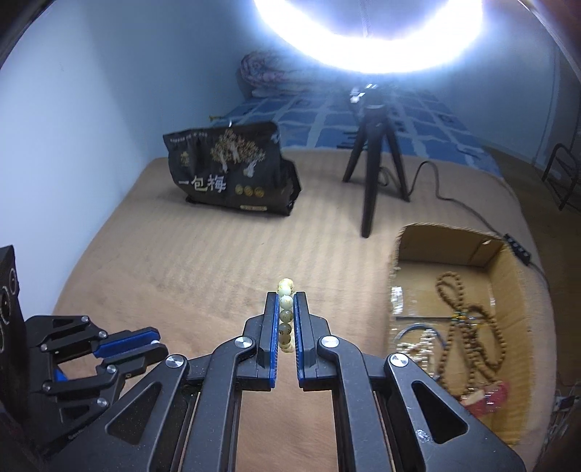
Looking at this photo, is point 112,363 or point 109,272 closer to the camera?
point 112,363

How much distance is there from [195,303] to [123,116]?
0.556 meters

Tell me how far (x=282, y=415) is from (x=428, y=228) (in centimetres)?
25.0

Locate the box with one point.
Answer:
(395, 275)

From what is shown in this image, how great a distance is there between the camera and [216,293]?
0.903ft

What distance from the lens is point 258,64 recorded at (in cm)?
76.5

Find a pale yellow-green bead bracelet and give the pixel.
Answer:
(285, 316)

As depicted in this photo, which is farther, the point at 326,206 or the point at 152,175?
the point at 152,175

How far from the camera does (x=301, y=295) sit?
11.6cm

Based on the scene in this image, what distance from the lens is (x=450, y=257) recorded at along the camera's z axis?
8.96 inches

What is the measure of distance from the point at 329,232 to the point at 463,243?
0.609 feet

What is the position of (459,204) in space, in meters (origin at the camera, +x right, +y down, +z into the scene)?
(0.310, -0.066, 0.306)

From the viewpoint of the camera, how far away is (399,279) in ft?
0.781

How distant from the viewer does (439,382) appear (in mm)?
153

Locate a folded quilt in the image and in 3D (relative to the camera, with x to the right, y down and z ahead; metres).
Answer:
[268,73], at (-0.076, -0.758, 0.797)

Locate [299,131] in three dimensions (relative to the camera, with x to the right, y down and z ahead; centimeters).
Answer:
(3.9, -30.4, 56.6)

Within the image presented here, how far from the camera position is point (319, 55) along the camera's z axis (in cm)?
18.7

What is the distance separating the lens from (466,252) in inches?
8.45

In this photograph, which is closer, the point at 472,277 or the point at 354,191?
the point at 472,277

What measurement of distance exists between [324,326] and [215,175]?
321 millimetres
